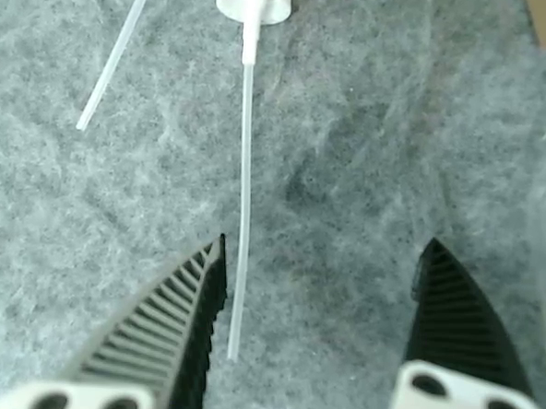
### What distance is there between point <309, 355> and point <254, 93>?
Options: 2 inches | 3 inches | 5 inches
3 inches

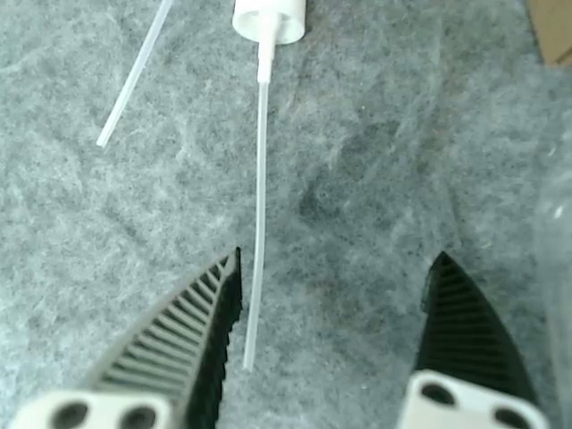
### What distance is there between point <74, 130> and point <348, 271>?
Options: 4 inches | 9 inches
4 inches

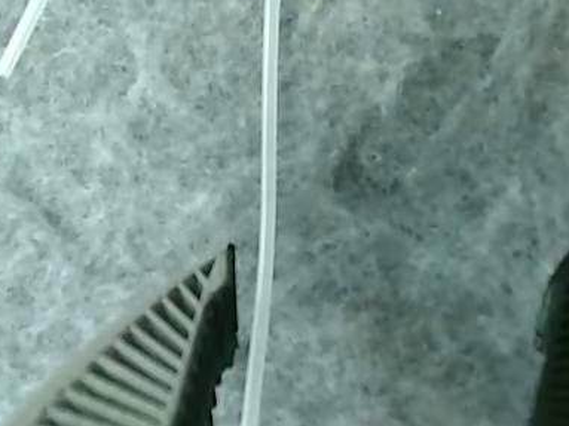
### What distance is there between point <415, 28> and point <177, 129>?
Options: 4 inches | 2 inches
2 inches

